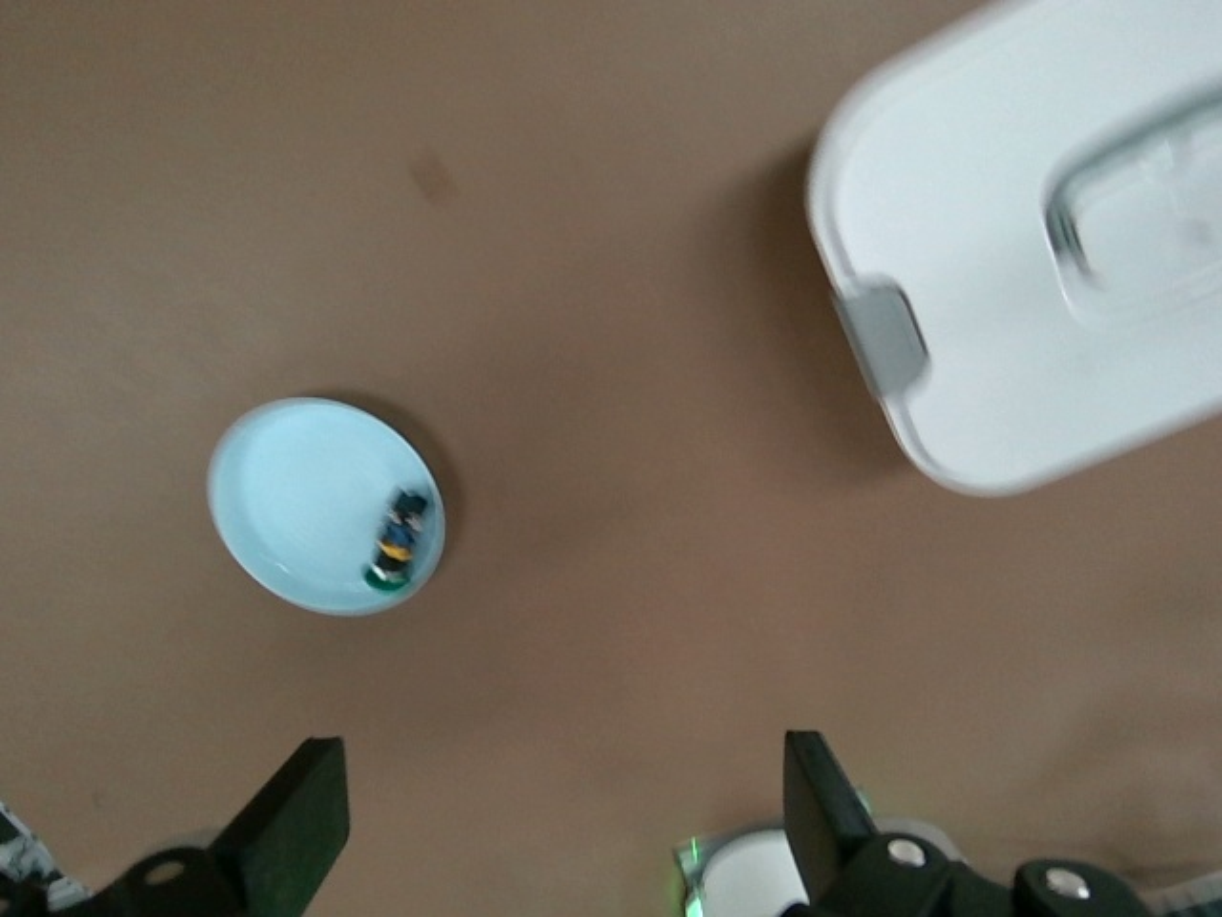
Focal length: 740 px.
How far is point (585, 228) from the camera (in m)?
0.52
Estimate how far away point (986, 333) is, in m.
0.39
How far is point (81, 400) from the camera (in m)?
0.58
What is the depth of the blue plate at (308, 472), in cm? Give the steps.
Actual span ≈ 19.1 cm
Edge pixels: (239, 419), (413, 594)
Span in the image = √((413 - 239)² + (594 - 419)²) = 247 px
Depth = focal length · actual span / span in the image = 740 · 19.1 / 247 = 57.2 cm
